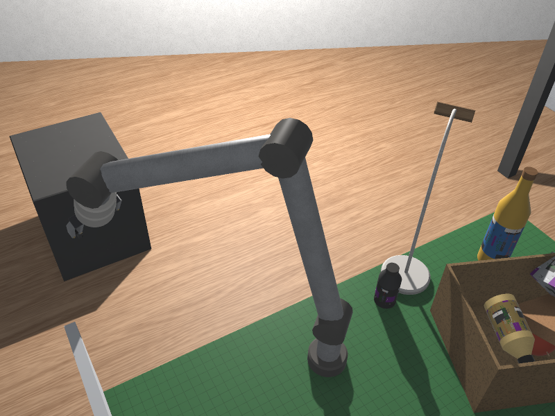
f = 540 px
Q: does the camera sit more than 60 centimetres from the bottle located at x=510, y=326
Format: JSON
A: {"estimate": true}
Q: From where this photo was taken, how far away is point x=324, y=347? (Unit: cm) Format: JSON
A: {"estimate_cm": 112.0}
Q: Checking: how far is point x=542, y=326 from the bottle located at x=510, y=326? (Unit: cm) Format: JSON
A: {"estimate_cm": 7.7}
